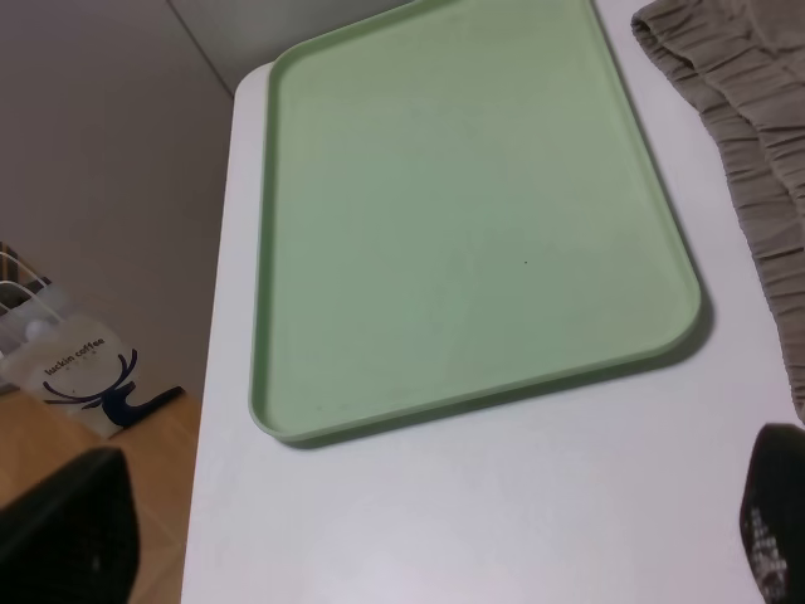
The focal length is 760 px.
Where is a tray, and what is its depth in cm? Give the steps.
Pixel: (471, 242)
Edges: (260, 250), (646, 150)
Size in the image = sqrt((646 - 260)^2 + (250 - 150)^2) = 399 px
Physical size ≈ 24.6 cm
Depth = focal length * physical size / size in the image = 760 * 24.6 / 399 = 46.9 cm
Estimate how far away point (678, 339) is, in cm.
36.6
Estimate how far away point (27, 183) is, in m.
0.76
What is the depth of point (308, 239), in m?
0.50
